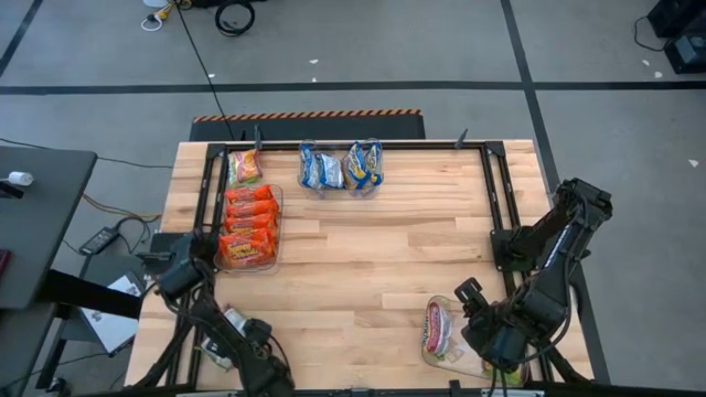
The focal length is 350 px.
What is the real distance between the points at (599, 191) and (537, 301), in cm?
27.0
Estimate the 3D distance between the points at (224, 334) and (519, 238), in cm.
71.8
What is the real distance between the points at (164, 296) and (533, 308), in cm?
65.0
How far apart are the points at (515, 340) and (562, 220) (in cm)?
30.8
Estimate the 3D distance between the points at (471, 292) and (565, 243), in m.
0.216
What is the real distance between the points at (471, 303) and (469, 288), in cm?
3.3
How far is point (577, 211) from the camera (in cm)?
61.3
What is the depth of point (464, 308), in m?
0.752
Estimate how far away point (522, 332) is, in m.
0.595
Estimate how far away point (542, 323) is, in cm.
57.0
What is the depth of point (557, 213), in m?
0.746
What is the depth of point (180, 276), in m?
0.663
